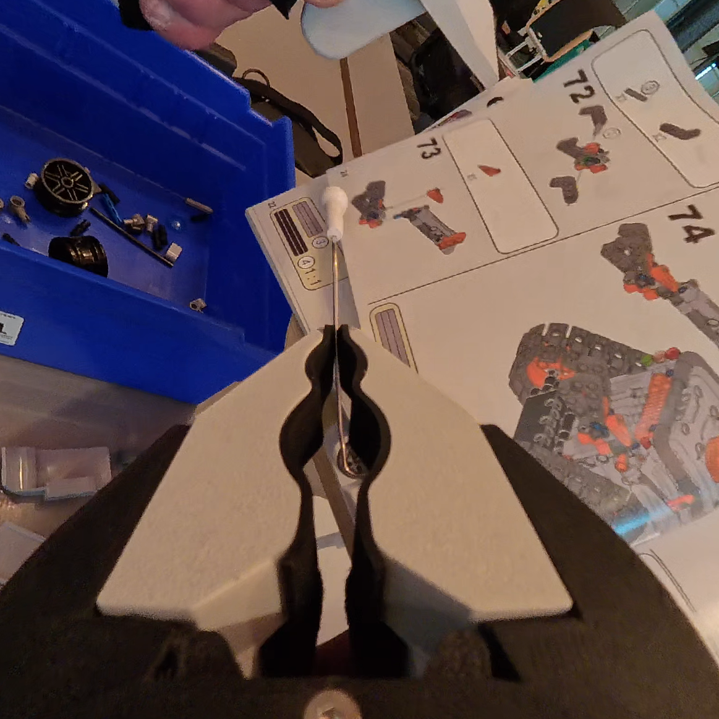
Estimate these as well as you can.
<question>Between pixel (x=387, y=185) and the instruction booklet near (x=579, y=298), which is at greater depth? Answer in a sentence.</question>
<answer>It's pixel (x=387, y=185).</answer>
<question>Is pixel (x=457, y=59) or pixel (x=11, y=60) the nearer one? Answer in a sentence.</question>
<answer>Pixel (x=11, y=60) is in front.</answer>
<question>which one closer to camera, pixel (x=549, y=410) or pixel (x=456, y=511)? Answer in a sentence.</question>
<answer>Pixel (x=456, y=511) is in front.</answer>
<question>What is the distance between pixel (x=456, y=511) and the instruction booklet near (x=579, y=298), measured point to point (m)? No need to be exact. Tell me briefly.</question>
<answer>Approximately 0.11 metres.</answer>
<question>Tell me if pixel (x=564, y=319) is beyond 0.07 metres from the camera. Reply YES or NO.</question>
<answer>YES.</answer>
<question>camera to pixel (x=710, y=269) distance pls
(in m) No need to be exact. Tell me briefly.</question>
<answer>Around 0.16 metres.</answer>
